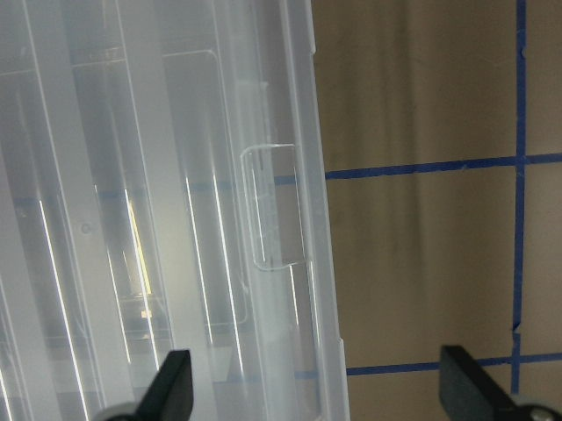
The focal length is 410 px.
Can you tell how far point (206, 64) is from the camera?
Around 38.1 centimetres.
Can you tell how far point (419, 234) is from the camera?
Around 46.5 centimetres.
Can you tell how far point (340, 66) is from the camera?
Around 43.4 centimetres.
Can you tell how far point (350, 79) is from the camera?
Around 43.6 centimetres.
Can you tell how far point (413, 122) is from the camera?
Around 44.3 centimetres.
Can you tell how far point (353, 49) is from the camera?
Around 43.1 centimetres.
